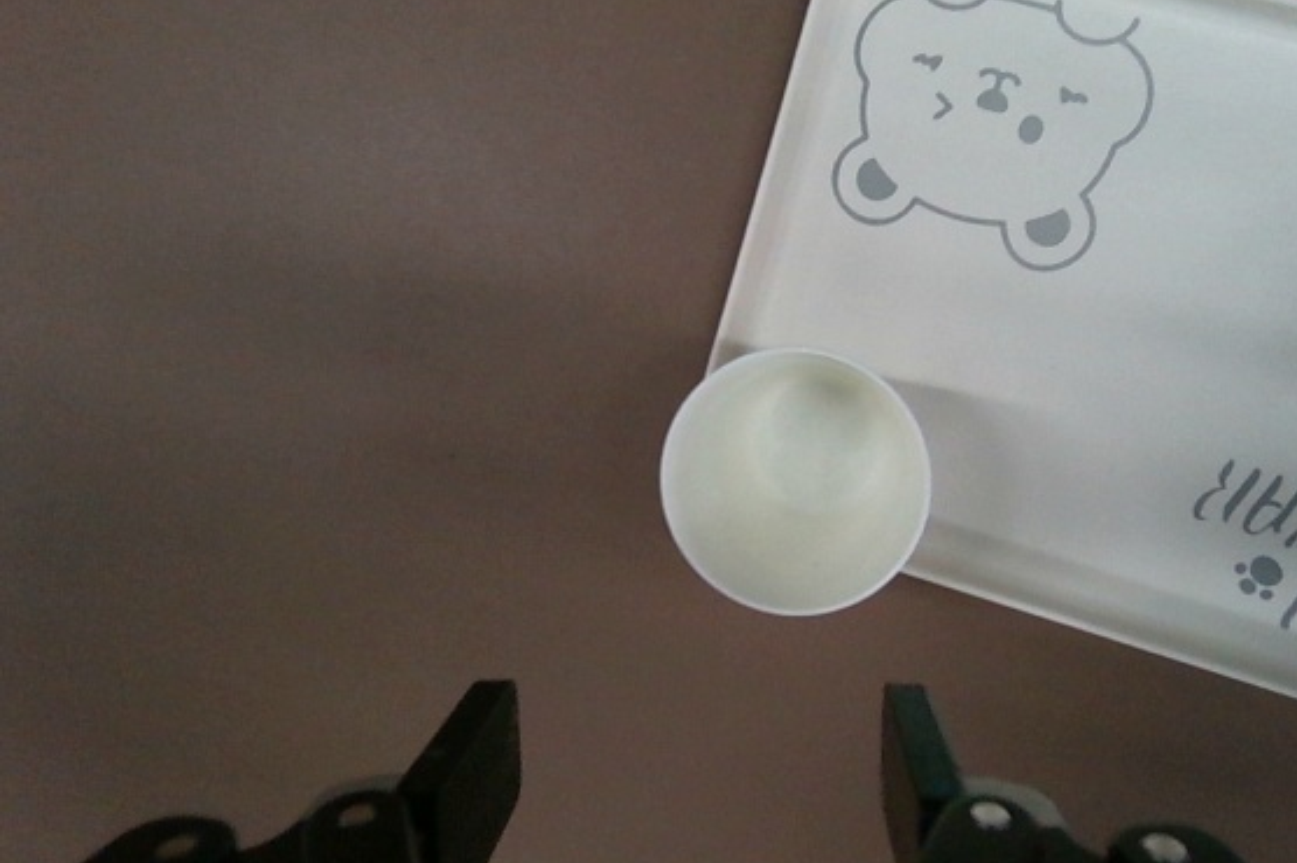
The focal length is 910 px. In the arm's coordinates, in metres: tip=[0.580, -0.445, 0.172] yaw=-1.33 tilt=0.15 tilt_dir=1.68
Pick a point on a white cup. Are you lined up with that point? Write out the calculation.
White cup: pixel (796, 481)
Where the gripper would land: (767, 608)
Error right in the image: about 0.000 m
Error up in the image: about 0.024 m
Image right, in the arm's axes = (cos(yaw), sin(yaw)) = (cos(-1.33), sin(-1.33)) = (0.238, -0.971)
Image up, in the arm's axes = (-sin(yaw), cos(yaw)) = (0.971, 0.238)
Move = error right * image right + error up * image up = 0.000 * (0.238, -0.971) + 0.024 * (0.971, 0.238) = (0.023, 0.006) m
Target = tip + move = (0.580, -0.445) + (0.023, 0.006) = (0.603, -0.439) m
Length of the move = sqrt(0.023^2 + 0.006^2) = 0.024 m
Lined up (within 0.02 m)? 0.024 >= 0.02, so no
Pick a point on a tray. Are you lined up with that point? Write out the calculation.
Tray: pixel (1148, 225)
Where the gripper would land: (767, 608)
Error right in the image: about 0.123 m
Error up in the image: about 0.113 m
Image right, in the arm's axes = (cos(yaw), sin(yaw)) = (cos(-1.33), sin(-1.33)) = (0.238, -0.971)
Image up, in the arm's axes = (-sin(yaw), cos(yaw)) = (0.971, 0.238)
Move = error right * image right + error up * image up = 0.123 * (0.238, -0.971) + 0.113 * (0.971, 0.238) = (0.139, -0.093) m
Target = tip + move = (0.580, -0.445) + (0.139, -0.093) = (0.719, -0.538) m
Length of the move = sqrt(0.139^2 + (-0.093)^2) = 0.167 m
Lined up (within 0.02 m)? 0.167 >= 0.02, so no
